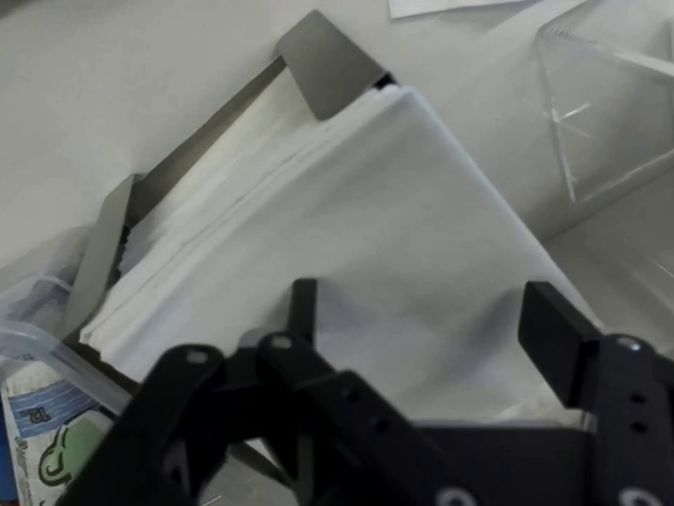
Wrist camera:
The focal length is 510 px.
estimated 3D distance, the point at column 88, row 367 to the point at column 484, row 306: 133 mm.
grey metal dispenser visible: Yes.
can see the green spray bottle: No.
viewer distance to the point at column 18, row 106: 227 mm.
